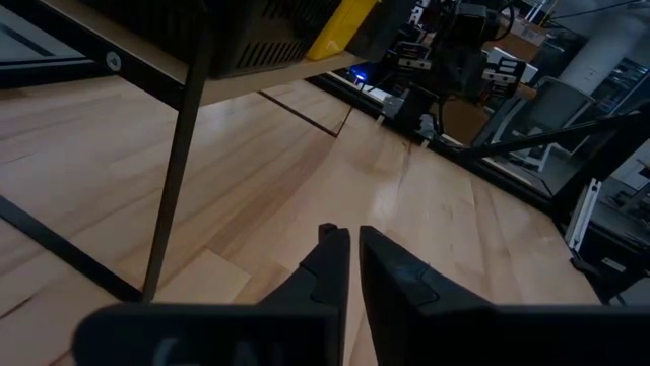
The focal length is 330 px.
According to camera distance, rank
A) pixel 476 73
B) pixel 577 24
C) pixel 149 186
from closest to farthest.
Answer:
pixel 149 186
pixel 476 73
pixel 577 24

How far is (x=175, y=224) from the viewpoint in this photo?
0.276 m

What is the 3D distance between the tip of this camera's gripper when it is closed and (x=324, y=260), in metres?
0.034

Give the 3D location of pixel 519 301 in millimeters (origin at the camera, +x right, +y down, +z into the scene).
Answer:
(240, 143, 407)

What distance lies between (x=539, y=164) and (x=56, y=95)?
354.0cm

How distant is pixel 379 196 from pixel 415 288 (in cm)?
40.5

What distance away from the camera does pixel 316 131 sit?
552 millimetres

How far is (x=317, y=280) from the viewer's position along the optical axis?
6.8cm

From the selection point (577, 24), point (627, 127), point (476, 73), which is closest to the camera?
point (476, 73)

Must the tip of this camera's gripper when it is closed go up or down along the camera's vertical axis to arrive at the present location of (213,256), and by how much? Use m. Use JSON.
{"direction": "down", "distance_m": 0.038}

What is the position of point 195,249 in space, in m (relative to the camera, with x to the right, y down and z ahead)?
(-0.107, 0.051, 0.266)

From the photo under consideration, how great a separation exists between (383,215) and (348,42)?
0.699 feet

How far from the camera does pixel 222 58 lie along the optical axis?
13.8cm

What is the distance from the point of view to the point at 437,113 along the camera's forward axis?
727 millimetres

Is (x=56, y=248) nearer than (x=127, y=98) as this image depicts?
Yes

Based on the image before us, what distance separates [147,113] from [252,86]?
0.870 feet

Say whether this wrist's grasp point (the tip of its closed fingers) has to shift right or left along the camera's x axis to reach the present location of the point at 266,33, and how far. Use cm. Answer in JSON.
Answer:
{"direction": "left", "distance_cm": 3.8}

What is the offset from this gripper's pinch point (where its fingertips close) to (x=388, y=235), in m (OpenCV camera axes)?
(0.064, 0.040, 0.287)

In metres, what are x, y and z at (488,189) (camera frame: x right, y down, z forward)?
(0.345, 0.007, 0.702)

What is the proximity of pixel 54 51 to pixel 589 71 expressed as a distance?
5257 millimetres

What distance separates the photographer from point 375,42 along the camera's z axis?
1.238ft

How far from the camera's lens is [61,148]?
0.932ft

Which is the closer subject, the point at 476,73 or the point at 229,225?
the point at 229,225

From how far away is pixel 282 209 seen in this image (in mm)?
353

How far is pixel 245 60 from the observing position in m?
0.151

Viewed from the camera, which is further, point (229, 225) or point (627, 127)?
point (627, 127)
